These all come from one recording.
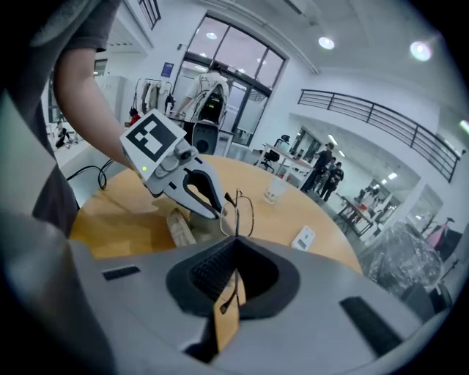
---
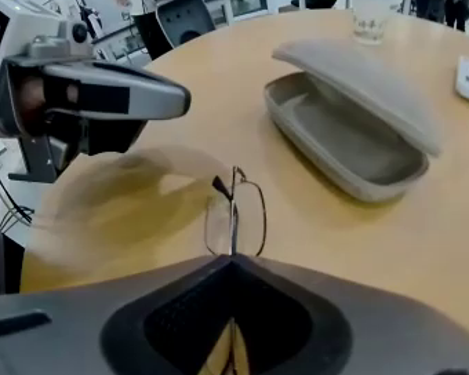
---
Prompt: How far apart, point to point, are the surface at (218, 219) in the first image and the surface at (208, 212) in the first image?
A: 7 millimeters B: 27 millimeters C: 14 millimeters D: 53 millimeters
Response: B

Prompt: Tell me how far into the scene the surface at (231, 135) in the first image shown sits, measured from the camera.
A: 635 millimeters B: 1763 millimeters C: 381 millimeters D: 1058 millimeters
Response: B

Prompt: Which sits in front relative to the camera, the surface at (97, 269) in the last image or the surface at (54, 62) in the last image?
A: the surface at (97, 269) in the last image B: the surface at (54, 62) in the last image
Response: B

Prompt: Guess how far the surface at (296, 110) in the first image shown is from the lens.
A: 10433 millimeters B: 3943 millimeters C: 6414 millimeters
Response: B

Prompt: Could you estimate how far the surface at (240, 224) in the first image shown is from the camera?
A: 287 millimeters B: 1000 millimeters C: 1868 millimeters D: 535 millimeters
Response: A

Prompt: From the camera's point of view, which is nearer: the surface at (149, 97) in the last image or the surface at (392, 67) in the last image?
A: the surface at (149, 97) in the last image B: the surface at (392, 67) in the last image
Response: A

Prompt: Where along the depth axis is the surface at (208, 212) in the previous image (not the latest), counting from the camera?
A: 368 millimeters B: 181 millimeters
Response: B

